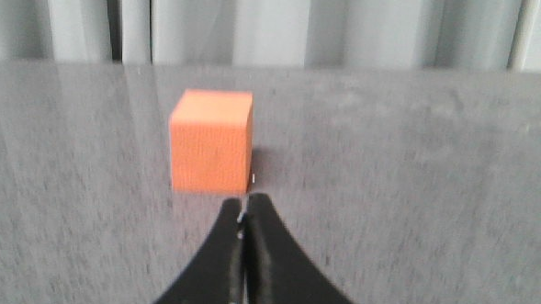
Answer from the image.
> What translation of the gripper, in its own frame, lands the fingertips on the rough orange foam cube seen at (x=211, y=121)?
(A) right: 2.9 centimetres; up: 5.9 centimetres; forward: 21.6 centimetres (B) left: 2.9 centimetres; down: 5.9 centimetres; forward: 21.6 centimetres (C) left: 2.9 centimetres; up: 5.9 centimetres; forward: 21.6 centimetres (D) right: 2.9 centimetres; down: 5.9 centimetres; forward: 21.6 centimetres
(B) left: 2.9 centimetres; down: 5.9 centimetres; forward: 21.6 centimetres
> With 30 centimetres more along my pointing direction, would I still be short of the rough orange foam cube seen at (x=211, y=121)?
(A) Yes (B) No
(B) No
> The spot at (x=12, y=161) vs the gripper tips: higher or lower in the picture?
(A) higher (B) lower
(A) higher
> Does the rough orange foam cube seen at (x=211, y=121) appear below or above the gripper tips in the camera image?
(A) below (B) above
(B) above
